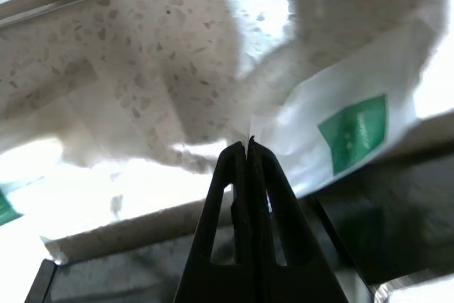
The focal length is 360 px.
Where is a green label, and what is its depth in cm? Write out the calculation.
Location: (350, 133)
Endpoints: (343, 108), (370, 153)
Apparent size = √((370 − 343)² + (153 − 108)²) = 52 px
Physical size ≈ 2.4 cm
Distance = focal length × physical size / apparent size = 360 × 2.4 / 52 = 16.6 cm
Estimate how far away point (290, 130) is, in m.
0.152
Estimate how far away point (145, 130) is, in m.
0.148
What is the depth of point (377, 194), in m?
0.158
